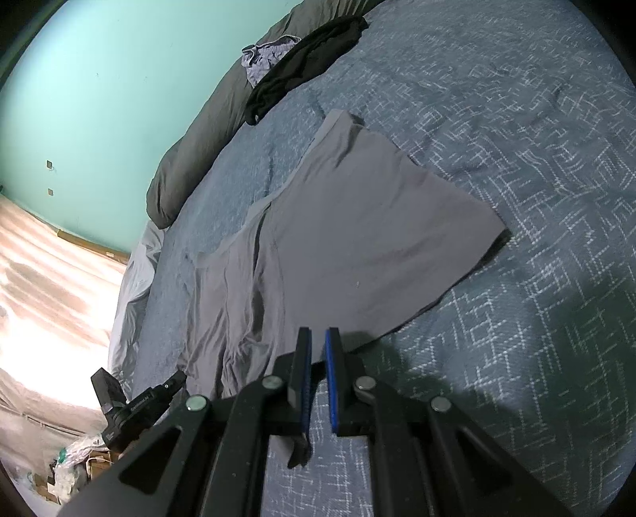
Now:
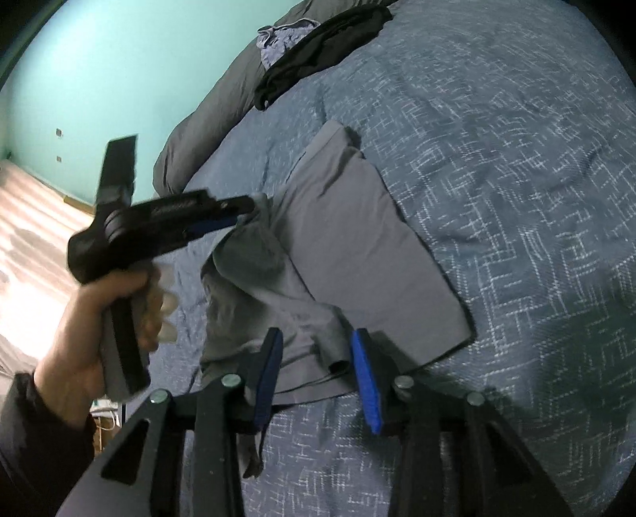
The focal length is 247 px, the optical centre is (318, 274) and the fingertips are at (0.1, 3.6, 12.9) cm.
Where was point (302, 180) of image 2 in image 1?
[314, 161]
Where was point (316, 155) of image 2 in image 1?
[325, 137]
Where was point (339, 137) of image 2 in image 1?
[345, 117]
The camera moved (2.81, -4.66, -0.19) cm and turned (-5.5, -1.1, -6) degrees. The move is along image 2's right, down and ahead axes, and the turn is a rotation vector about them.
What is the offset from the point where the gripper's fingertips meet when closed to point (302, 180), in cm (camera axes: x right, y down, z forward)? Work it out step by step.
Match in image 1: (314, 161)
Lens distortion: too large to triangulate
Depth by eye ≈ 21.4 cm
Right of the camera ≈ -1.5 cm
Down from the camera ≈ -8.5 cm
From the fingertips = (right, down, depth) − fingertips = (-1.5, -8.5, 21.4) − (0.1, 3.6, 12.9) = (-1.6, -12.1, 8.5) cm
Would the fingertips close on that exact spot? no
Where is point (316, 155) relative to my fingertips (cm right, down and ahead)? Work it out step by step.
Match in image 1: (325, 137)
Lens distortion: too large to triangulate
Depth by eye ≈ 21.1 cm
Right of the camera ≈ -0.2 cm
Down from the camera ≈ -11.0 cm
From the fingertips = (right, down, depth) − fingertips = (-0.2, -11.0, 21.1) − (0.1, 3.6, 12.9) = (-0.3, -14.6, 8.2) cm
Would the fingertips close on that exact spot? no
